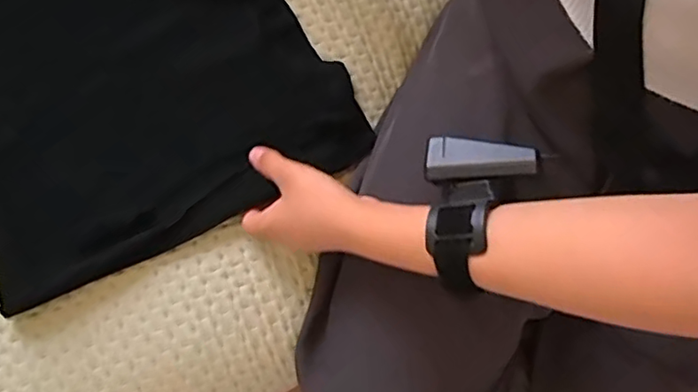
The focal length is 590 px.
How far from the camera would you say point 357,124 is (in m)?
0.48

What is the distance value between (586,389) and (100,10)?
51.2cm

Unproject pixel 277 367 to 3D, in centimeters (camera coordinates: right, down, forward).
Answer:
(-5.7, 13.4, 48.4)

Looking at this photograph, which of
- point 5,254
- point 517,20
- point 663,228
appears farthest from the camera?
point 5,254

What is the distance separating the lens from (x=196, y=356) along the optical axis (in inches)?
18.45

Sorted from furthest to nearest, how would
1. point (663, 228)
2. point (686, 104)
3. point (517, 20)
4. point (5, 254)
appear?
point (5, 254) → point (517, 20) → point (686, 104) → point (663, 228)

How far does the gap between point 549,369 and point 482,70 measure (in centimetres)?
25.9

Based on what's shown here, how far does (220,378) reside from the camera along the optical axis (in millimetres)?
475

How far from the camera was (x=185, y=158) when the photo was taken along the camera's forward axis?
0.47 metres

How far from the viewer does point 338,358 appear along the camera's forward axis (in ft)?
1.43

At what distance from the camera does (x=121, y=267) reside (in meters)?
0.46

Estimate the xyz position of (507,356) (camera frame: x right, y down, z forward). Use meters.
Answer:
(0.115, 0.114, 0.444)

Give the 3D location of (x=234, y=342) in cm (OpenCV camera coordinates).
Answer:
(-8.9, 11.2, 47.2)

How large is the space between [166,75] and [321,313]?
229mm

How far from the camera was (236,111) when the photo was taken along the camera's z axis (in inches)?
18.85

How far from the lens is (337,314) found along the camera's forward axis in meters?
0.45

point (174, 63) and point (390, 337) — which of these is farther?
point (174, 63)

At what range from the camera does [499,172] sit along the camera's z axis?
0.36 m

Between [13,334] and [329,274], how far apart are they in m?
0.24

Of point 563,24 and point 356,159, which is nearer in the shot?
point 563,24

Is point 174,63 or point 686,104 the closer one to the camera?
point 686,104

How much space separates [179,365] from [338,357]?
128mm

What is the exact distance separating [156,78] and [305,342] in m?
0.24
